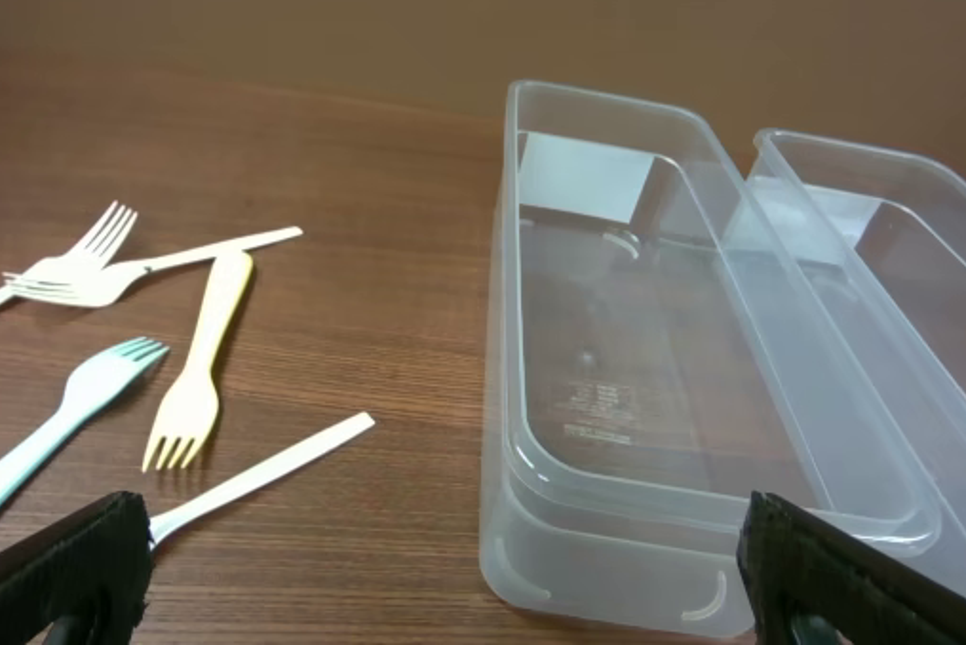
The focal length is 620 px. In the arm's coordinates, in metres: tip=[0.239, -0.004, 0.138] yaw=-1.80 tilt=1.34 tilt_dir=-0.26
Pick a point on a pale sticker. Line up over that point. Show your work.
Pale sticker: pixel (584, 175)
Spot straight below the gripper: below the image
Error right in the image ≈ 0.114 m
Error up in the image ≈ 0.345 m
Image right, in the arm's axes = (cos(yaw), sin(yaw)) = (cos(-1.80), sin(-1.80)) = (-0.227, -0.974)
Image up, in the arm's axes = (-sin(yaw), cos(yaw)) = (0.974, -0.227)
Move = error right × image right + error up × image up = 0.114 × (-0.227, -0.974) + 0.345 × (0.974, -0.227) = (0.310, -0.189) m
Target = tip + move = (0.239, -0.004) + (0.310, -0.189) = (0.549, -0.193) m
Length of the move = √(0.310² + (-0.189)²) = 0.363 m
Lined up already (within 0.02 m)? 0.363 ≥ 0.02, so no
